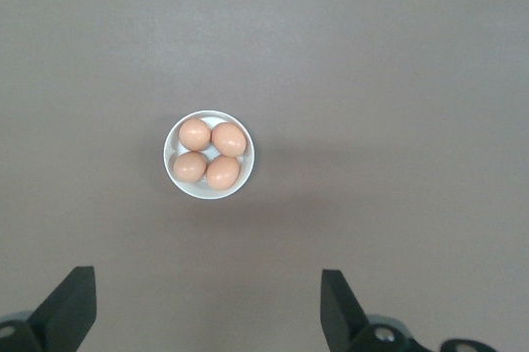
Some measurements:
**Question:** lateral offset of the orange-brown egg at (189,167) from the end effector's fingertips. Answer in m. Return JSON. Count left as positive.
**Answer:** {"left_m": 0.049}

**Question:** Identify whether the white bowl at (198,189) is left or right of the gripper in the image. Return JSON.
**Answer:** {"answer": "left"}

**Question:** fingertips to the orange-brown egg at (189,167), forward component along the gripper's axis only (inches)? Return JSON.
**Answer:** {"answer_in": 13.6}

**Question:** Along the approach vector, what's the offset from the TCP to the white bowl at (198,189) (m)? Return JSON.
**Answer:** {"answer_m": 0.366}

